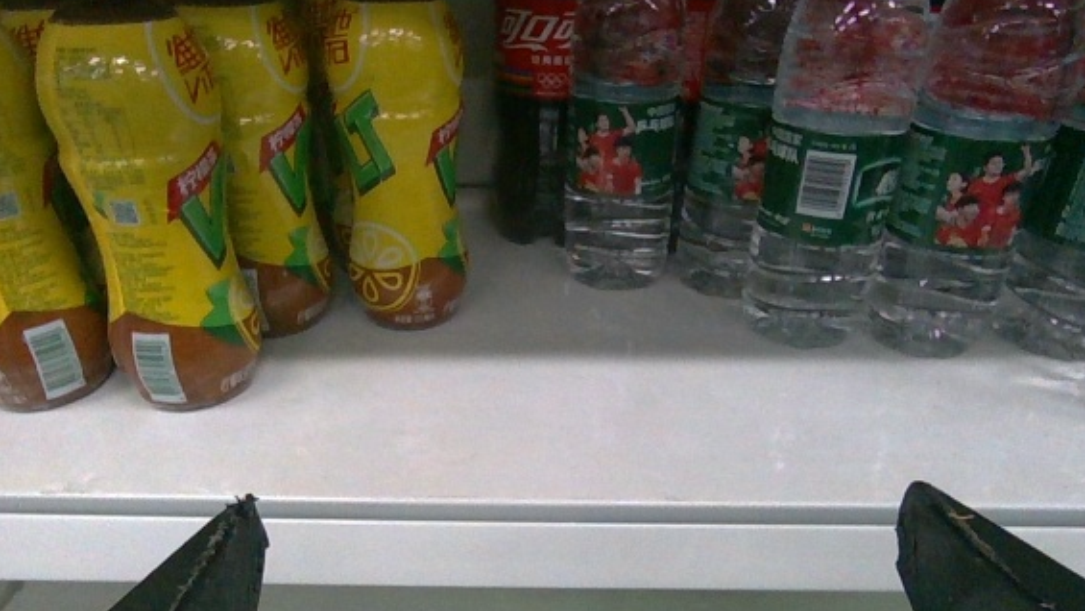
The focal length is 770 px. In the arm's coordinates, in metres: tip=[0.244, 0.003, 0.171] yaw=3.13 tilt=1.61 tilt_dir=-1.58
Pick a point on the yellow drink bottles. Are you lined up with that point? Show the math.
Yellow drink bottles: pixel (166, 170)
Spot straight below the gripper: below the picture
Offset right in the picture: about -0.143 m
Offset up in the picture: about 0.226 m
Picture right, in the arm's axes = (cos(yaw), sin(yaw)) = (cos(3.13), sin(3.13)) = (-1.000, 0.012)
Picture up, in the arm's axes = (-sin(yaw), cos(yaw)) = (-0.012, -1.000)
Move = offset right * picture right + offset up * picture up = -0.143 * (-1.000, 0.012) + 0.226 * (-0.012, -1.000) = (0.140, -0.228) m
New position = tip + move = (0.244, 0.003) + (0.140, -0.228) = (0.384, -0.225) m
Distance to move = sqrt(0.140^2 + (-0.228)^2) = 0.268 m
Lined up (within 0.02 m)? 0.268 >= 0.02, so no
